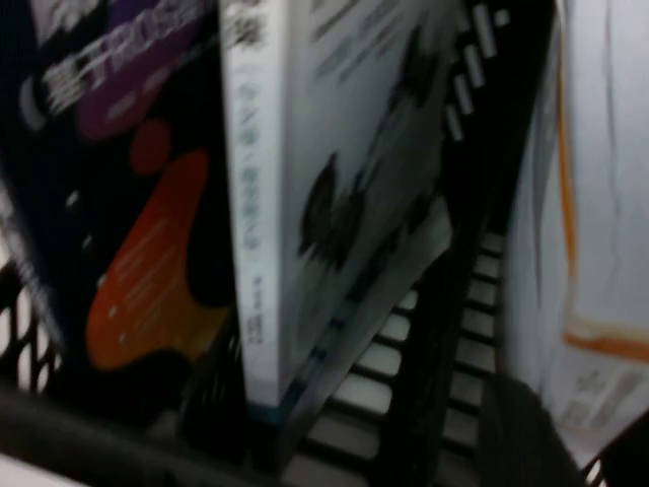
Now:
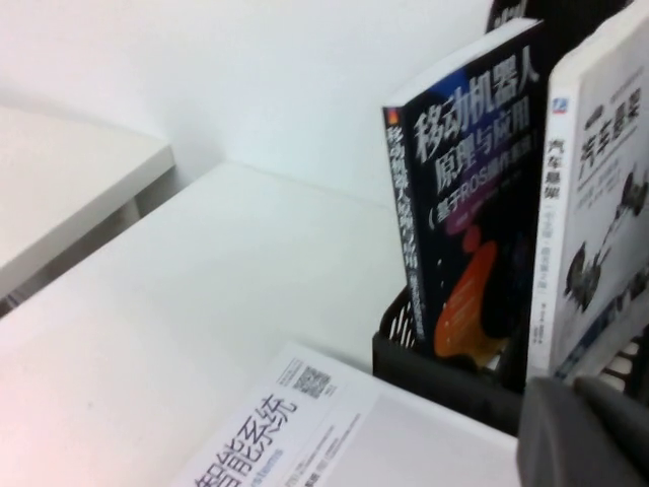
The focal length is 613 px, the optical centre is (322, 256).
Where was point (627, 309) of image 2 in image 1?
[403, 249]
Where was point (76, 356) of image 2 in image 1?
out of view
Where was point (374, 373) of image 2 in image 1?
out of view
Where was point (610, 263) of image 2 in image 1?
[382, 185]
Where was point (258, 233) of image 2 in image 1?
out of view
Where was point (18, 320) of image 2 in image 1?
out of view
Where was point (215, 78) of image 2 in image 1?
out of view
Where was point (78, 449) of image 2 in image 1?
out of view
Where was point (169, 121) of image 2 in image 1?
out of view
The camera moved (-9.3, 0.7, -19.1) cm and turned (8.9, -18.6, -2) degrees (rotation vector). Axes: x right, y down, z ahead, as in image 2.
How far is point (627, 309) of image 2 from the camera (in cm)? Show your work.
In image 1: (403, 249)
Lens distortion: small
Corrected for the turn = (403, 249) rotated by (-8.9, 18.6, 2) degrees = (624, 357)
Shift in y = 357 - 309 = 48 px
Pixels from centre = 357 - 256 = 101 px
Depth = (focal length * move down - pixels from centre * move ahead) / shift = (613 * 0.7 - 101 * (-19.1)) / 48 = (429.1 - (-1929.1)) / 48 = 2358.2 / 48 = 49.1 cm
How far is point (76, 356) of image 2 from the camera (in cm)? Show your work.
In image 1: out of view, so can't triangulate
Depth by eye ~ 52.2 cm
